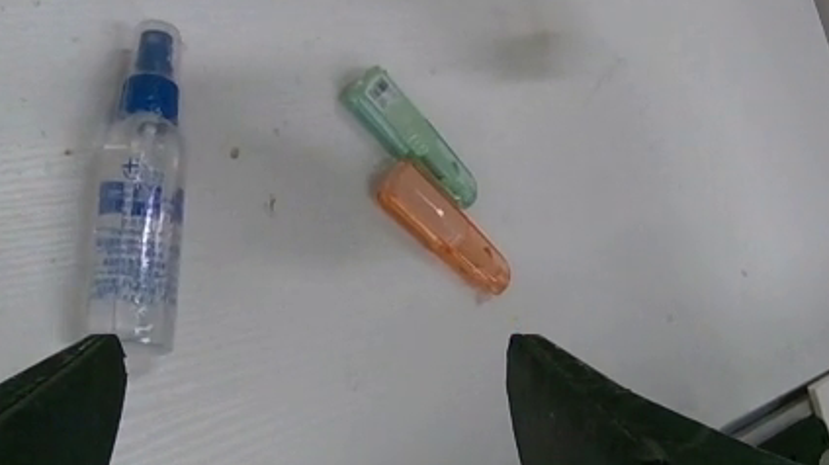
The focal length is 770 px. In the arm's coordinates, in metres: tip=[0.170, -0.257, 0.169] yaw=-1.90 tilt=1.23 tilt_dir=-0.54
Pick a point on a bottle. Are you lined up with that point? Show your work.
Bottle: at (135, 247)
Where the gripper would land, going straight down: (104, 416)
Gap right in the image: about 0.000 m
Gap up in the image: about 0.059 m
Image right, in the arm's axes = (cos(yaw), sin(yaw)) = (cos(-1.90), sin(-1.90)) = (-0.323, -0.946)
Image up, in the arm's axes = (-sin(yaw), cos(yaw)) = (0.946, -0.323)
Move = gap right * image right + gap up * image up = 0.000 * (-0.323, -0.946) + 0.059 * (0.946, -0.323) = (0.056, -0.019) m
Target = tip + move = (0.170, -0.257) + (0.056, -0.019) = (0.226, -0.276) m
Length of the move = sqrt(0.056^2 + (-0.019)^2) = 0.059 m
Lined up (within 0.02 m)? 0.059 >= 0.02, so no
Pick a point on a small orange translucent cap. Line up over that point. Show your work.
Small orange translucent cap: at (409, 198)
Where the gripper would land, going straight down: (104, 416)
Gap right in the image: about 0.130 m
Gap up in the image: about 0.107 m
Image right, in the arm's axes = (cos(yaw), sin(yaw)) = (cos(-1.90), sin(-1.90)) = (-0.323, -0.946)
Image up, in the arm's axes = (-sin(yaw), cos(yaw)) = (0.946, -0.323)
Move = gap right * image right + gap up * image up = 0.130 * (-0.323, -0.946) + 0.107 * (0.946, -0.323) = (0.059, -0.158) m
Target = tip + move = (0.170, -0.257) + (0.059, -0.158) = (0.229, -0.415) m
Length of the move = sqrt(0.059^2 + (-0.158)^2) = 0.169 m
Lined up already (within 0.02 m)? 0.169 >= 0.02, so no
